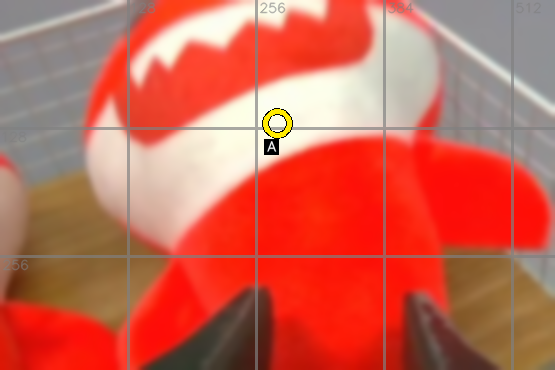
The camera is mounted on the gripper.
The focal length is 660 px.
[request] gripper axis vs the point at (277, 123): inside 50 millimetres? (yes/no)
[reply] Yes.
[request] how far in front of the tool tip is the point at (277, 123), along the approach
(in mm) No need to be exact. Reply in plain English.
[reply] It's 46 millimetres.
